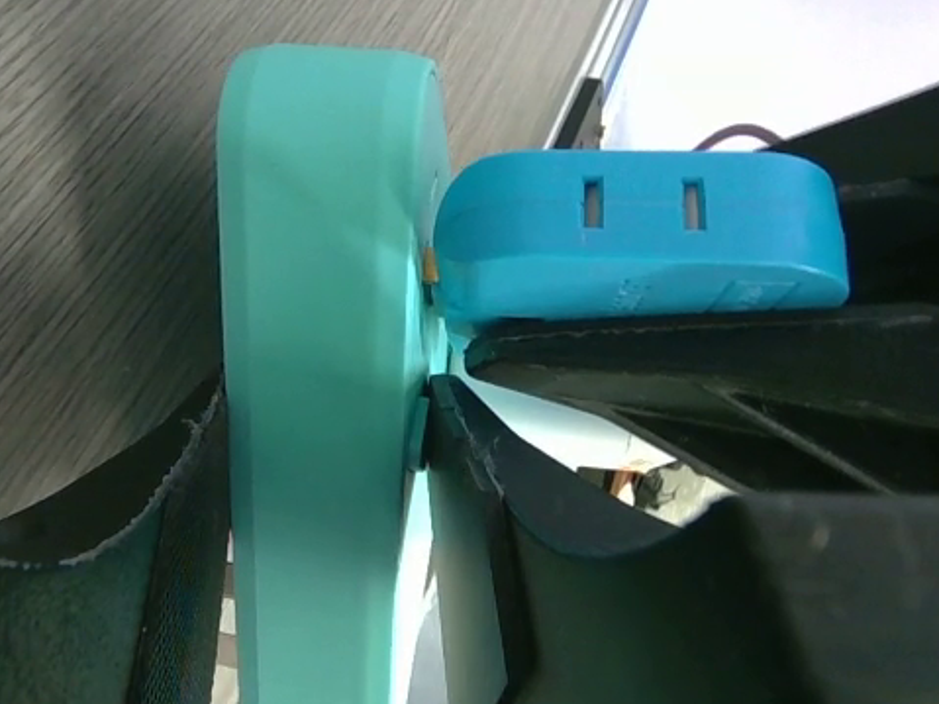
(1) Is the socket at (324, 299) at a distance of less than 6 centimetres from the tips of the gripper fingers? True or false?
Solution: True
